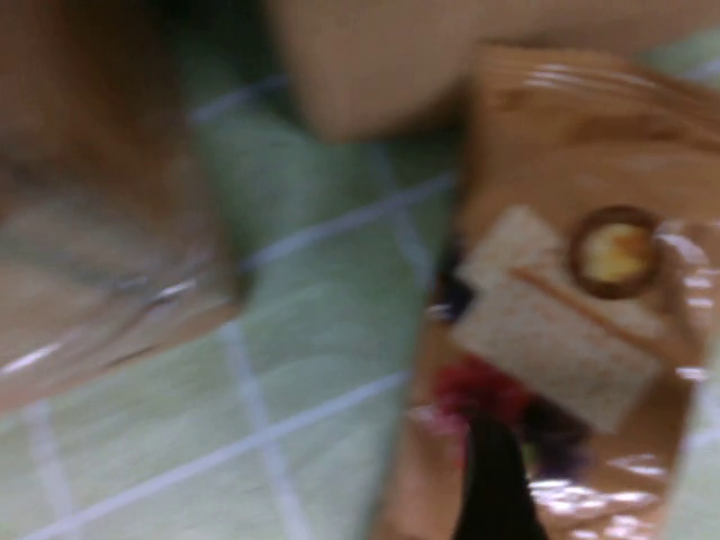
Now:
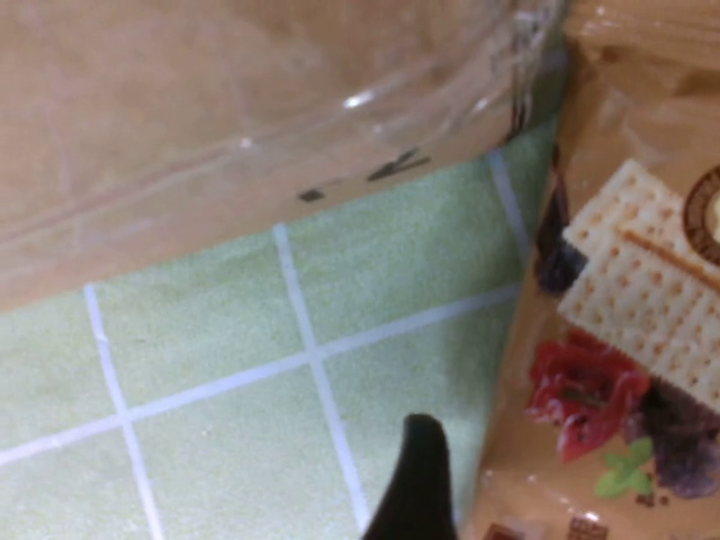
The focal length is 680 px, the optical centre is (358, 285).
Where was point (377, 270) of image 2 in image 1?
[153, 432]
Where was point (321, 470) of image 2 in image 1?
out of view
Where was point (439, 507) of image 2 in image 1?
on the gripper
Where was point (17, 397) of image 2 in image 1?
out of view
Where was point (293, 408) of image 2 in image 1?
out of view
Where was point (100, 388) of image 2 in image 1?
out of view
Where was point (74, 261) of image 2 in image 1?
out of view
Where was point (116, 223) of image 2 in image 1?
out of view
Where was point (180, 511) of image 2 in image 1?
out of view
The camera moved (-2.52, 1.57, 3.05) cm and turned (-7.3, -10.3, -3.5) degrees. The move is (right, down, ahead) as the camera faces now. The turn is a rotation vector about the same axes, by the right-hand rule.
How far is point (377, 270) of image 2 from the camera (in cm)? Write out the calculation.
Match in image 1: (153, 432)
Lens distortion: small
Without the rotation = (153, 432) rotated by (7.3, 10.3, 3.5) degrees = (278, 331)
Parallax in x = 278 - 377 = -99 px
Pixels from centre = 278 - 358 = -80 px
Depth = (focal length * move right - pixels from centre * move ahead) / parallax = (680 * (-2.52) - (-80) * 3.05) / (-99) = (-1713.6 - (-244)) / (-99) = -1469.6 / (-99) = 14.8 cm
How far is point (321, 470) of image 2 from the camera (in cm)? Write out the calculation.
Match in image 1: out of view, so can't triangulate
Depth by eye: about 14.8 cm
